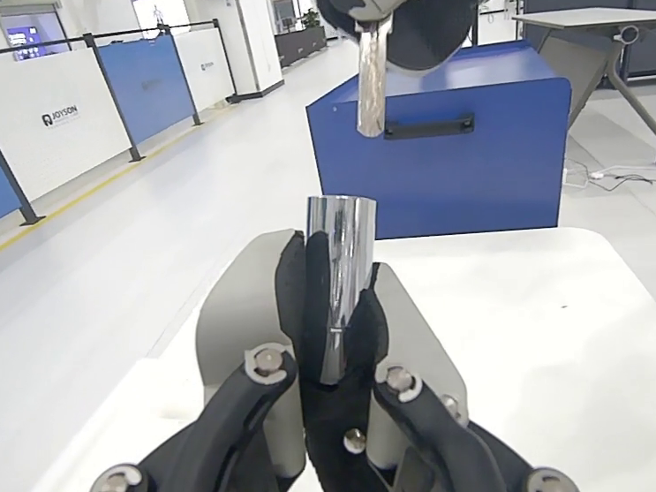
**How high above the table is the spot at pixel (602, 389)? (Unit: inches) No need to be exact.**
0

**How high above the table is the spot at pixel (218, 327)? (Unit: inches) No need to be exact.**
10

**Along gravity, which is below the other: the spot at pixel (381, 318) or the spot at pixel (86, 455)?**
spot at pixel (86, 455)

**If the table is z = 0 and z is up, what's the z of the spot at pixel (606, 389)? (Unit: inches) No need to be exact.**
0

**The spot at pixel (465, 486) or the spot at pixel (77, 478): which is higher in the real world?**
spot at pixel (465, 486)

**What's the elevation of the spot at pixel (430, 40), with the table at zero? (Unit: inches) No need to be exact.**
12

